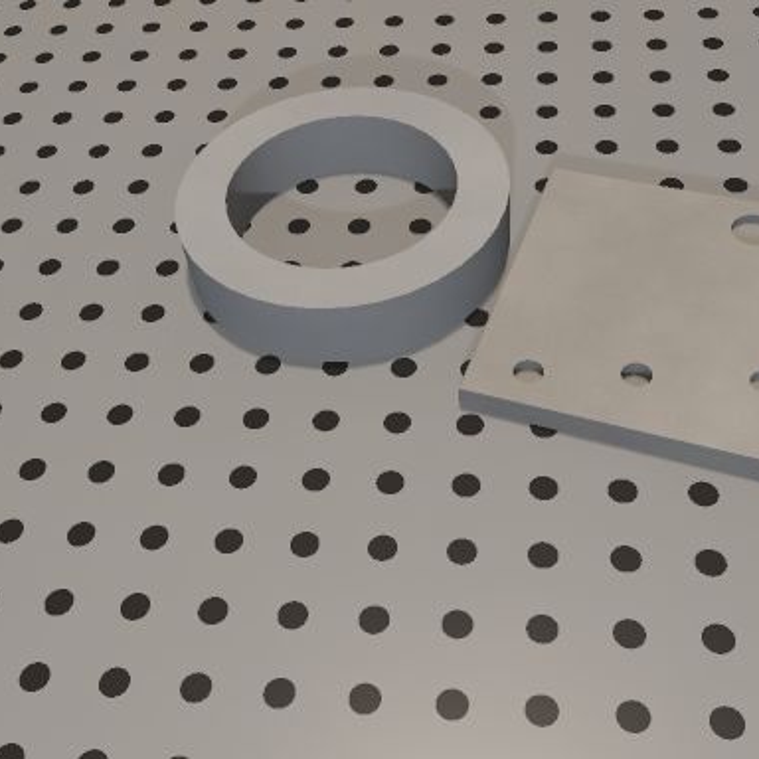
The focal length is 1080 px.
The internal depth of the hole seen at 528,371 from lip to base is 0.004 metres.
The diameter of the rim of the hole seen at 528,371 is 0.009 metres.
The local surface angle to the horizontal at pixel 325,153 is 90°.
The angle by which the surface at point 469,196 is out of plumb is 90°.
